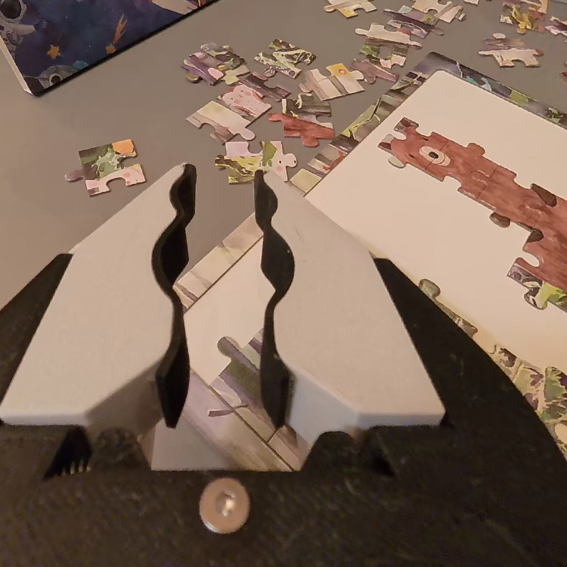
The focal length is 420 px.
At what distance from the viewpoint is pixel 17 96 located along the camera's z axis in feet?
0.771

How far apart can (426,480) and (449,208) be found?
0.674 feet

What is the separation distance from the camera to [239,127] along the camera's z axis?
0.817ft

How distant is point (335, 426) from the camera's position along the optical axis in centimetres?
7.3

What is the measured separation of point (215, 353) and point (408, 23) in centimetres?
30.1

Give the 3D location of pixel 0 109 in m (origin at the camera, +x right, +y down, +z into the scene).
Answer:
(-0.175, -0.108, 0.229)

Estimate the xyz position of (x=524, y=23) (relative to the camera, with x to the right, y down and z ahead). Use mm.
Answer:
(195, -214, 341)

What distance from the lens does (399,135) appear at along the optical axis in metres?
0.264

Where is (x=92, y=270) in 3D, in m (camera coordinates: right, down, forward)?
(-0.041, -0.003, 0.087)

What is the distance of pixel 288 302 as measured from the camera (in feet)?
0.281

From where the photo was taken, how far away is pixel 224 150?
0.240 meters

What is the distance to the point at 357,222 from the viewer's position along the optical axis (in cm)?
23.0

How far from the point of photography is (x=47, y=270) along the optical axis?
0.087 m

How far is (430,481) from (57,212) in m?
0.207

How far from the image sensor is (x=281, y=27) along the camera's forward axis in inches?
11.86

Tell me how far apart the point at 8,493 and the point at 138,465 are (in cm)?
1.7
